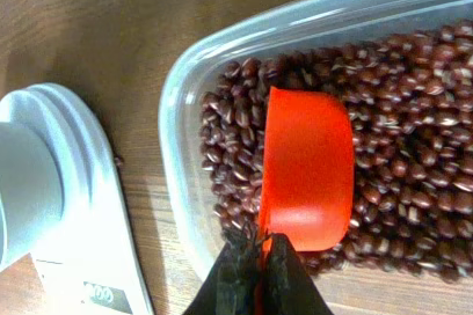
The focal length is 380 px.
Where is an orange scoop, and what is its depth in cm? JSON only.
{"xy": [308, 149], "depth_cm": 11.2}
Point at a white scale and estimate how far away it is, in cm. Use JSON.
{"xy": [85, 258], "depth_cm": 31.8}
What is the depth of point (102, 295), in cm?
31.9
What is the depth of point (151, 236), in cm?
30.0
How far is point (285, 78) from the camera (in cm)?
15.2
